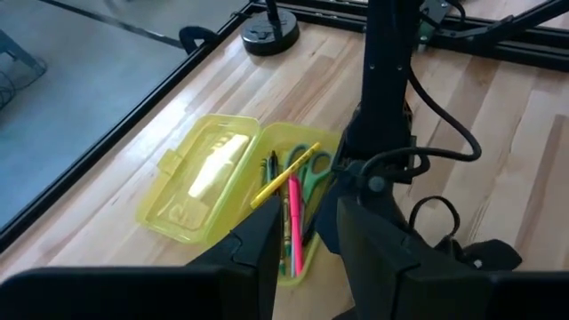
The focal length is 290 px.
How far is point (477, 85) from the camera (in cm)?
46.6
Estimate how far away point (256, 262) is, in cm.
6.1
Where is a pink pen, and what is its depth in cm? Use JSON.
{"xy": [293, 222], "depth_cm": 37.7}
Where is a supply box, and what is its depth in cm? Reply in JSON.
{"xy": [179, 191], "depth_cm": 46.1}
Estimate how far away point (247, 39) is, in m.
0.618
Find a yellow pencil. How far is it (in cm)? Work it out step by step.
Location: (271, 187)
Edge pixels: (251, 206), (319, 143)
Apparent size = √((319 - 251)² + (206 - 143)²) = 93 px
Actual size ≈ 14.0 cm
Distance = focal length · actual size / apparent size = 290 · 14.0 / 93 = 43.7 cm
